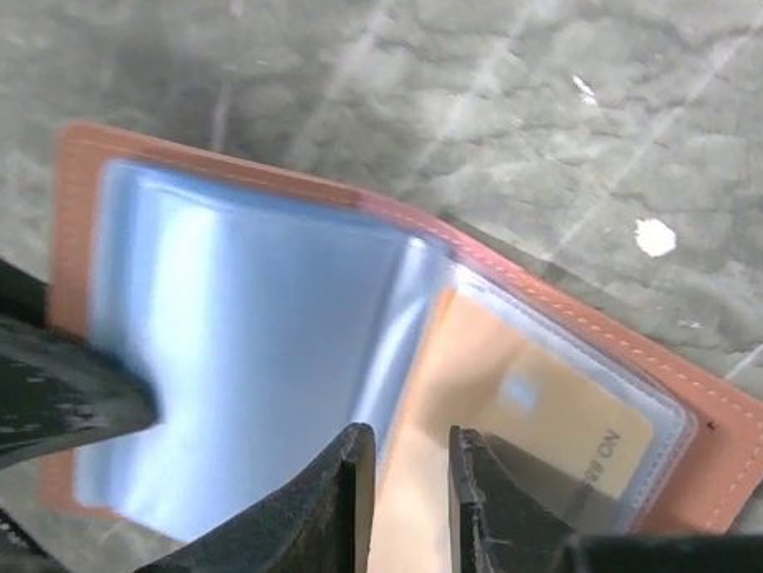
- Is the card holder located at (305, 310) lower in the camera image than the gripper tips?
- No
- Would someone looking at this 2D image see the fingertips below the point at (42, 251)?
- Yes
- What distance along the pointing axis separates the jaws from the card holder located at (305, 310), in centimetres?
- About 2.6 centimetres
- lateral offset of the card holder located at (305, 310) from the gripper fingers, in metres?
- Left: 0.023 metres
